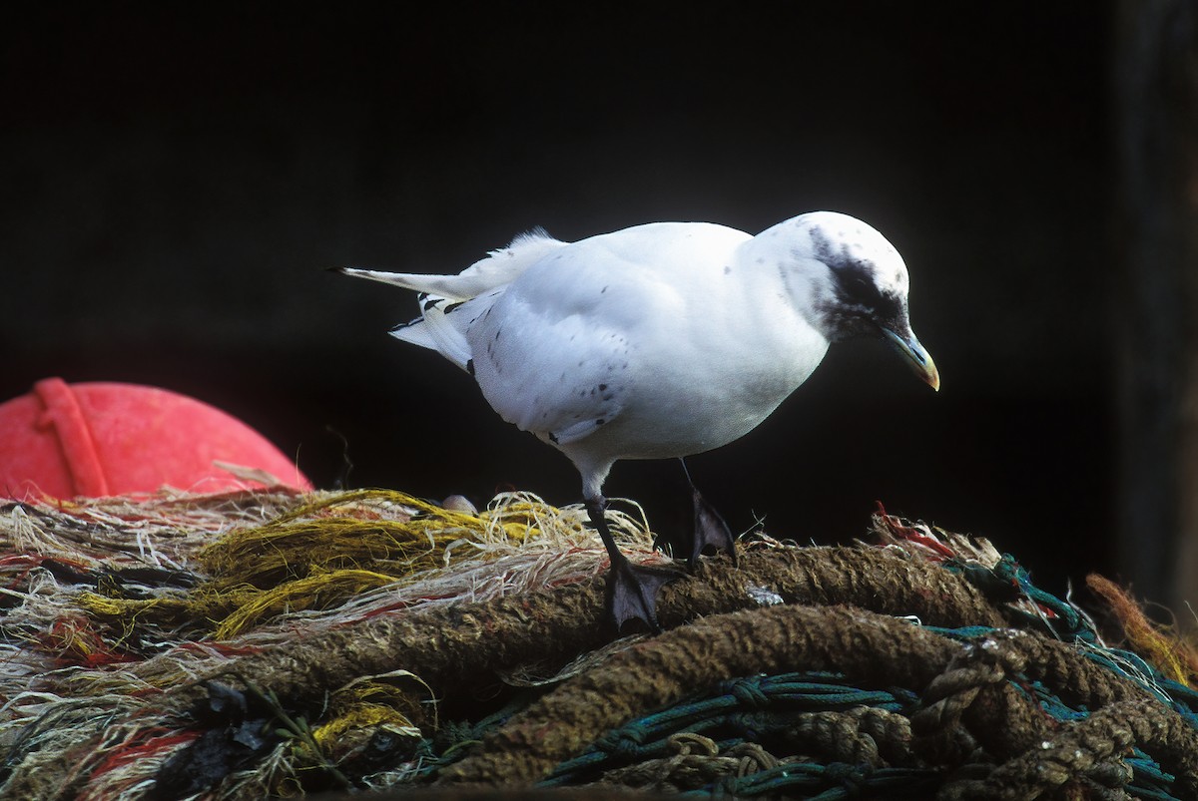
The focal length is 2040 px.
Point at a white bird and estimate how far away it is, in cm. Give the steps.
Pixel: (660, 341)
Edges: (396, 336), (904, 298)
Size in the image = √((904 − 396)² + (336 − 298)²) = 509 px
Real size ≈ 31.0 cm
Depth = focal length × real size ÷ size in the image = 2040 × 31.0 ÷ 509 = 124.2 cm
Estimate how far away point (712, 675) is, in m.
1.157
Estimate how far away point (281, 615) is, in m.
1.291
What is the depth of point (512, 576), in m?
1.308
